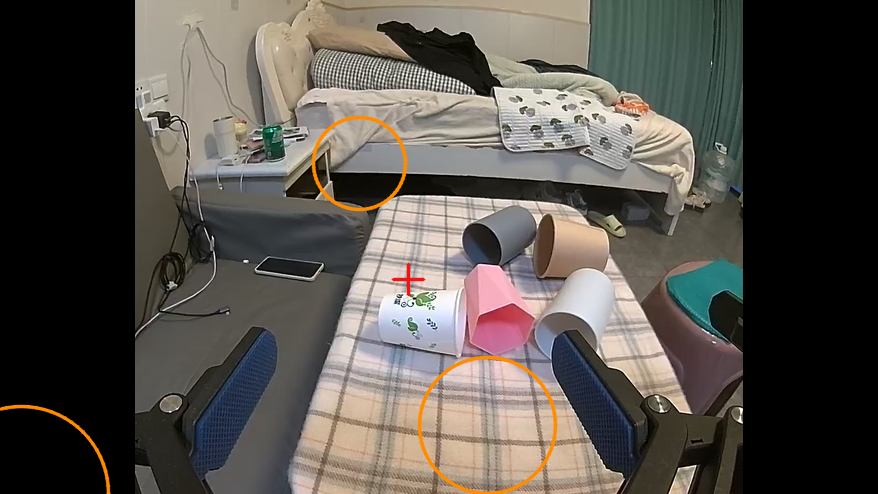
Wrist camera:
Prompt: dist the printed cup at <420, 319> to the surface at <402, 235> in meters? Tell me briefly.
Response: Close to 0.250 metres.

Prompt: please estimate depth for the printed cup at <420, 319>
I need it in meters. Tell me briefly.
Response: Close to 0.321 metres.

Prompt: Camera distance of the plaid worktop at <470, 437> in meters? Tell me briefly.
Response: Roughly 0.267 metres.

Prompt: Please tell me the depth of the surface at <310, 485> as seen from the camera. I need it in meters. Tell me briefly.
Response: That's 0.213 metres.

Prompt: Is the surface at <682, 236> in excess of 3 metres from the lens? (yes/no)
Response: No.

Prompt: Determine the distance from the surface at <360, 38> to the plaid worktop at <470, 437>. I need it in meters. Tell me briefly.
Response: Roughly 1.753 metres.

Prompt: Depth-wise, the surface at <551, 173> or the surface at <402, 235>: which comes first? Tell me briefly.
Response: The surface at <402, 235> sits closer.

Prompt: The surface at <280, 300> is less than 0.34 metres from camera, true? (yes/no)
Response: No.

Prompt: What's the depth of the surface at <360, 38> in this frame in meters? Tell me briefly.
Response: About 1.456 metres from the camera.

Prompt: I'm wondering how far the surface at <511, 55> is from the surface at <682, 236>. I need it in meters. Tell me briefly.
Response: Looks like 1.915 metres.

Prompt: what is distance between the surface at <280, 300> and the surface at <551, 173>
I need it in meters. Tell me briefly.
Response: About 1.229 metres apart.

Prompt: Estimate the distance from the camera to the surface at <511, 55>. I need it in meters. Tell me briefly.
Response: Approximately 2.453 metres.

